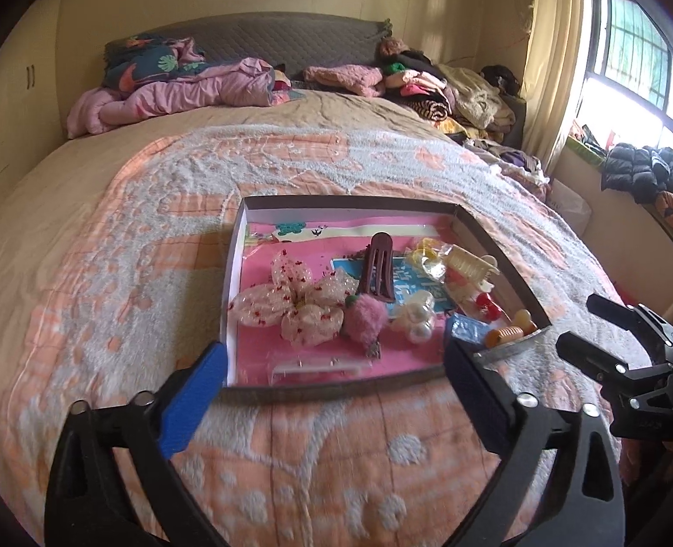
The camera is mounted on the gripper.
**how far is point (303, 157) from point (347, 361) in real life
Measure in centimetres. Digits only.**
41.9

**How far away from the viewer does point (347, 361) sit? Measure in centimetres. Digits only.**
20.2

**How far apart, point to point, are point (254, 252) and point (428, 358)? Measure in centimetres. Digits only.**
20.4

